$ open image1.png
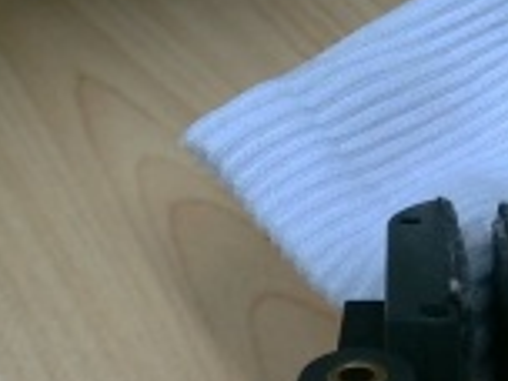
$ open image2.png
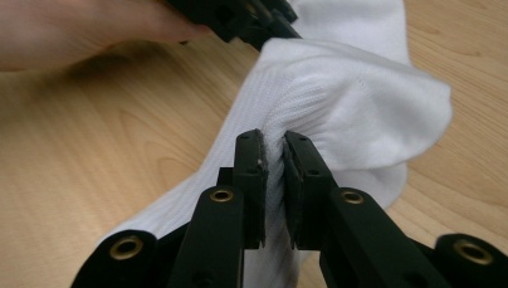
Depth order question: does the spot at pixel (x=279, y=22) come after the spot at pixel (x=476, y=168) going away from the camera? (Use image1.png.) Yes.
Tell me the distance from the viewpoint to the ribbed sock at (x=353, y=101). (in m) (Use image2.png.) Around 0.119 meters.
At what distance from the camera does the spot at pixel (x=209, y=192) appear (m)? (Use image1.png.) Around 0.163 meters.
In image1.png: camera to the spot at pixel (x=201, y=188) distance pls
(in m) Around 0.164 meters.
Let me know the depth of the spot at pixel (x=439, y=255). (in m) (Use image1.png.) Around 0.088 meters.
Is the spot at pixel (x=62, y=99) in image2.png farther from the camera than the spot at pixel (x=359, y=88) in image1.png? Yes.
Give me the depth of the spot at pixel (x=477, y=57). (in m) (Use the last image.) Around 0.206 meters.
